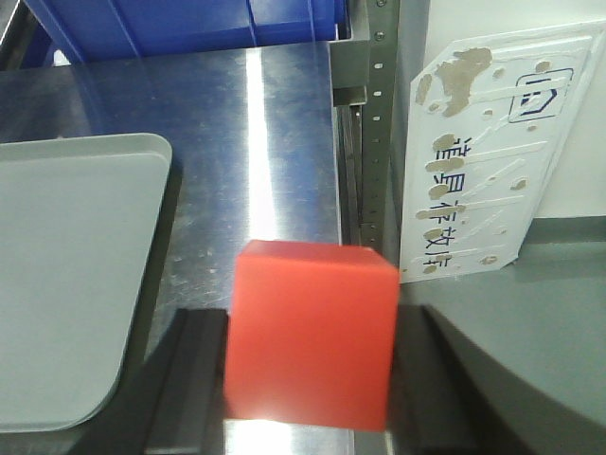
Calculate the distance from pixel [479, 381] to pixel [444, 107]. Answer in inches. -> ~30.4 inches
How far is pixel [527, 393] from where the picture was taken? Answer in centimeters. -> ~7.4 centimeters
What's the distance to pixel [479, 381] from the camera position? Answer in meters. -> ~0.077 meters
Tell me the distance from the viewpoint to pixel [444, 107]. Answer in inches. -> ~31.2 inches
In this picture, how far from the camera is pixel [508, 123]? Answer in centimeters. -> ~83.1 centimeters
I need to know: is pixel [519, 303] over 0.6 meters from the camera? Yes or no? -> yes
